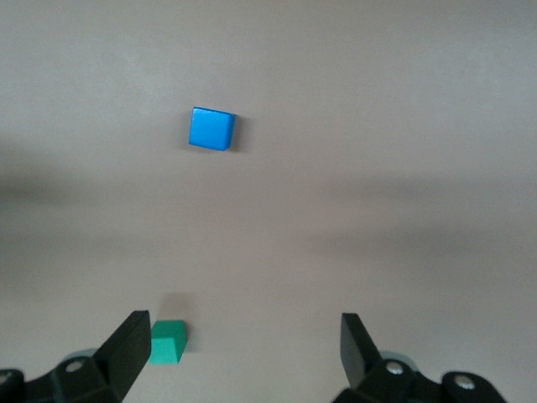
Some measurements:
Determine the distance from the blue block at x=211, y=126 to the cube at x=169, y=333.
33.7 cm
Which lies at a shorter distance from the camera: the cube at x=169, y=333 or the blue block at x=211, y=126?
the blue block
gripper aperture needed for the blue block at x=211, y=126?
5.3 cm
